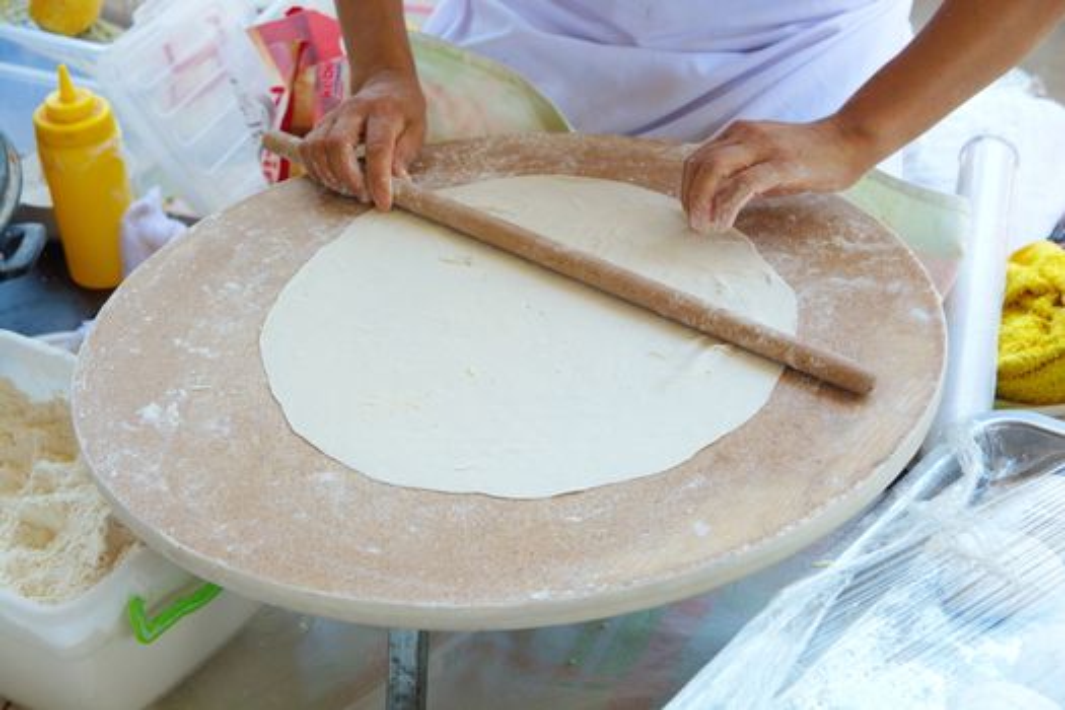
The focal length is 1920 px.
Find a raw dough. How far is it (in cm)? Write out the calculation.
Location: (516, 343)
Edge pixels: (264, 360), (792, 327)
Span in the image = sqrt((792 - 264)^2 + (360 - 327)^2) = 529 px
Actual span: about 36.1 cm
Distance from the camera = focal length * actual span / span in the image = 1920 * 36.1 / 529 = 131.0 cm
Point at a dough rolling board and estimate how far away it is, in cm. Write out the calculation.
Location: (487, 548)
Edge pixels: (80, 439), (932, 408)
Span in the image = sqrt((932 - 80)^2 + (439 - 408)^2) = 853 px
Actual span: about 54.8 cm
Distance from the camera = focal length * actual span / span in the image = 1920 * 54.8 / 853 = 123.3 cm
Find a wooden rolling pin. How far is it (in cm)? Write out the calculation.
Location: (615, 278)
Edge pixels: (268, 138), (871, 388)
Span in the image = sqrt((871 - 268)^2 + (388 - 138)^2) = 653 px
Actual span: about 45.6 cm
Distance from the camera = focal length * actual span / span in the image = 1920 * 45.6 / 653 = 134.1 cm
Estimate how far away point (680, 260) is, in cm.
140.4
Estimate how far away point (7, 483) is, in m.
1.579
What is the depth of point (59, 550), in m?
1.526
